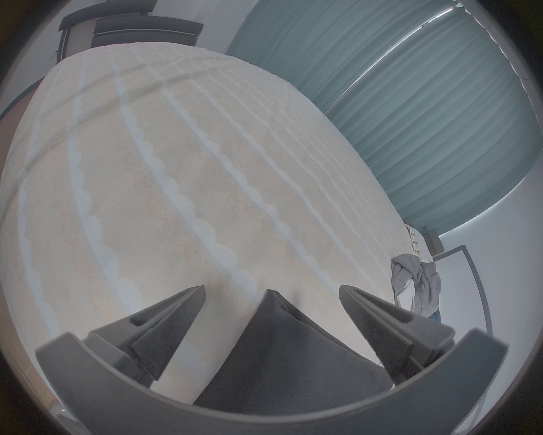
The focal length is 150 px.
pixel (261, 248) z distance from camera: 0.147m
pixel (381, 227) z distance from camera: 0.440m
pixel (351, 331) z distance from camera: 0.163m
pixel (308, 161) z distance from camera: 0.305m
